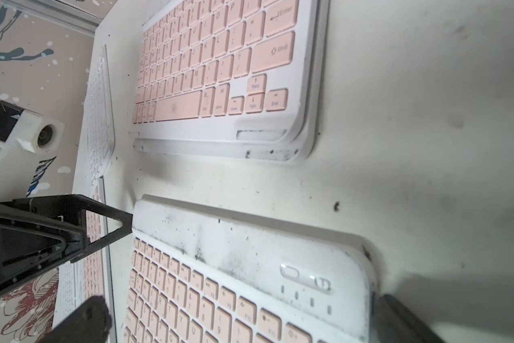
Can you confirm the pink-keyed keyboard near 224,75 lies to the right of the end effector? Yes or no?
no
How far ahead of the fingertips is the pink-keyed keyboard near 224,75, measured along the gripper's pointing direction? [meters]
0.115 meters or so.
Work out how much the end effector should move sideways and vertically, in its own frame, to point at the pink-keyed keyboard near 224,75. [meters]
Shift 0.012 meters to the left and 0.052 meters up.
